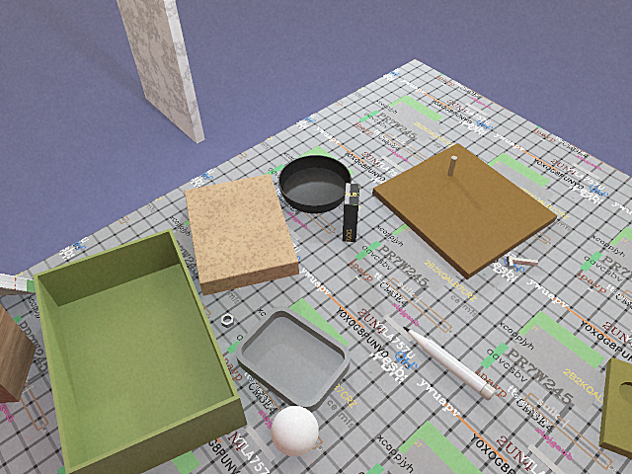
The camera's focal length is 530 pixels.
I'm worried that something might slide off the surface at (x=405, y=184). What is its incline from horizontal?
0°
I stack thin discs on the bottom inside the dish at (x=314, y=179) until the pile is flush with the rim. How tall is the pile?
1.8 centimetres
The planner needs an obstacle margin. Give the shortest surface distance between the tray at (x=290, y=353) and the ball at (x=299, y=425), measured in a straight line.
0.5 centimetres
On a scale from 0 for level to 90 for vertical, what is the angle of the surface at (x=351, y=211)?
90°
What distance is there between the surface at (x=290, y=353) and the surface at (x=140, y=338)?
15.9 centimetres
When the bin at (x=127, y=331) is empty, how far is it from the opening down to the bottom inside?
5.7 centimetres
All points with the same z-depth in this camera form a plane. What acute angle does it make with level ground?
40°
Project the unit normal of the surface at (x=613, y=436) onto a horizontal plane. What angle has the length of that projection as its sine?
0°
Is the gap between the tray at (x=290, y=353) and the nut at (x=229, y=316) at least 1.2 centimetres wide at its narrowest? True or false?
True
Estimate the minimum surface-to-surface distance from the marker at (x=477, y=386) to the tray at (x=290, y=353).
6.7 centimetres
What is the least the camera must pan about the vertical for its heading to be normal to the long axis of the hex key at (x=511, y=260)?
9°
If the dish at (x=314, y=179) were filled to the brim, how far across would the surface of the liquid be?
9.2 centimetres
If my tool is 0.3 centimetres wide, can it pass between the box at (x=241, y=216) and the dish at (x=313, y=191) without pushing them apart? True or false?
True
